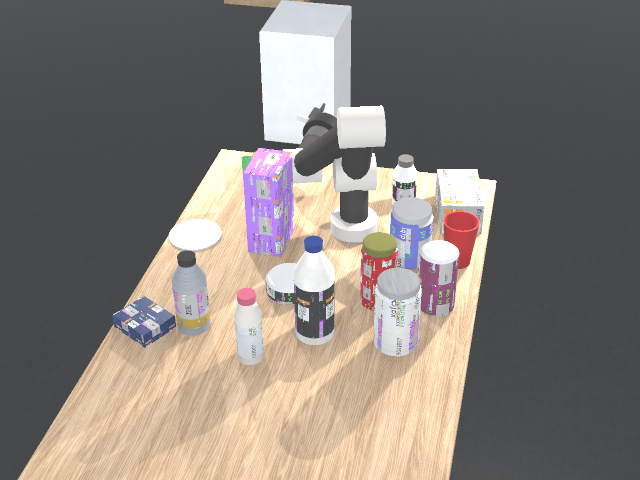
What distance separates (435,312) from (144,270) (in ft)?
4.858

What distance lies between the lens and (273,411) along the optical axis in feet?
4.877

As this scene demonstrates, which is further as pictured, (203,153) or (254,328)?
(203,153)

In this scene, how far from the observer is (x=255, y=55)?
416.1 centimetres

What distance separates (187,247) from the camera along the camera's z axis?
1.828 metres

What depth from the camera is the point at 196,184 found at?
332.9 cm

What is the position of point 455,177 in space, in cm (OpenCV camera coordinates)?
(26.9, -12.4, 190.5)

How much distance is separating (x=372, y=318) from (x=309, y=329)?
131 millimetres

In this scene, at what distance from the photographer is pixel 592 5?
4.572m

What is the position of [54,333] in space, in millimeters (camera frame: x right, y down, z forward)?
(-750, 264, 2708)

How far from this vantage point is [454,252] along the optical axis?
161.1cm

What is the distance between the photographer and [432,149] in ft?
11.502

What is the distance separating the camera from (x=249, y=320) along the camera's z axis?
1.516 meters

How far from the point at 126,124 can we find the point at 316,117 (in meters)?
1.832

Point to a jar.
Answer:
(375, 264)

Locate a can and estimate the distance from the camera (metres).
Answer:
[438,277], 1.609 metres

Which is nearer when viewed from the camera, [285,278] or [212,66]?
[285,278]

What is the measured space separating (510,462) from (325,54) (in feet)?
5.244

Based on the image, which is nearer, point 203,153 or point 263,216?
point 263,216
